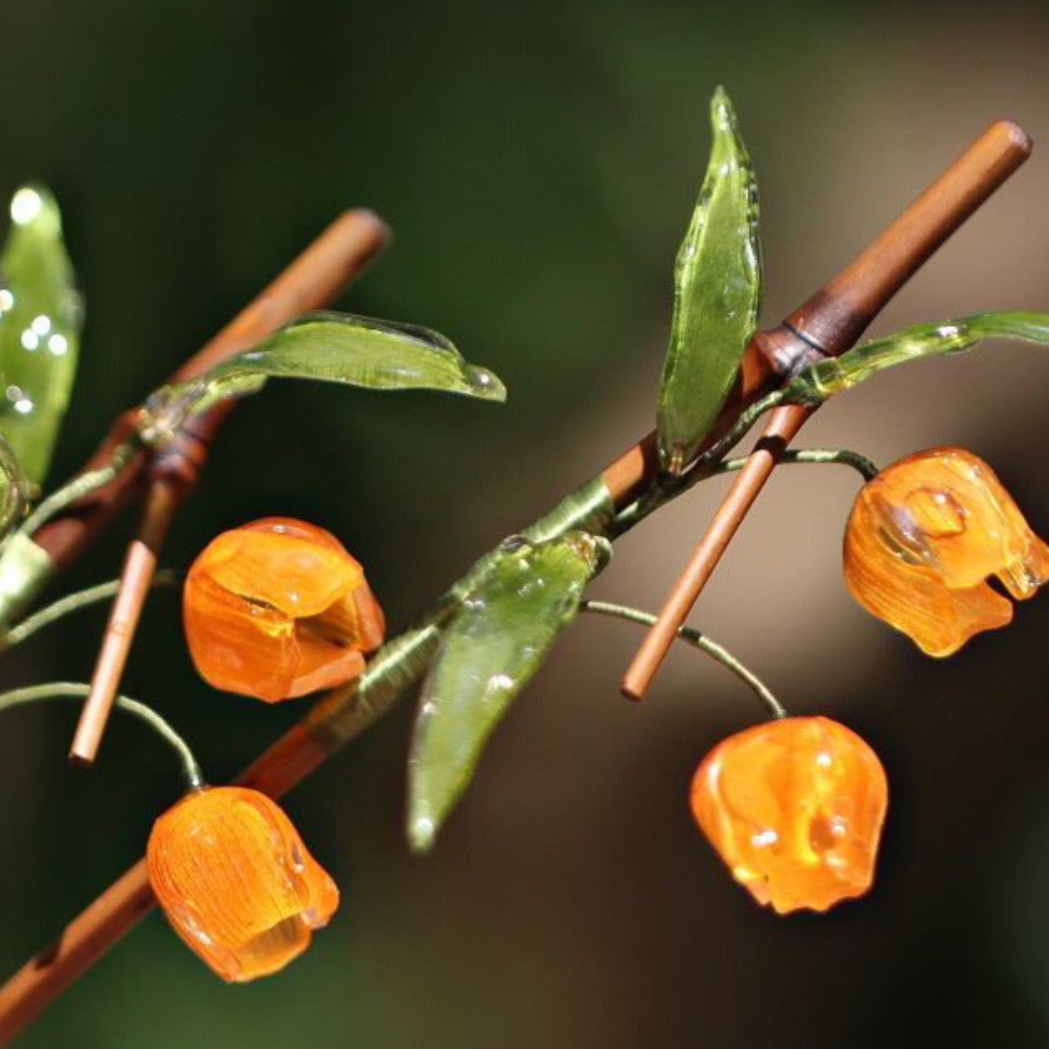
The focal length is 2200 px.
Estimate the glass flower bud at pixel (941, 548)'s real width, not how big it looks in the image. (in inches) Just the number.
0.4
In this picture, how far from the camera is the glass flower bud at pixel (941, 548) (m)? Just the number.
0.119
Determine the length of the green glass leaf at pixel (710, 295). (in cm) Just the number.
2.2
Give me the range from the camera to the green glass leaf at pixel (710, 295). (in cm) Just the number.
12.5
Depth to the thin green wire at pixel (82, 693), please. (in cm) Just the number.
13.5
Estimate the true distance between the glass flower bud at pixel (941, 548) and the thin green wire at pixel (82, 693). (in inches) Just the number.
2.0
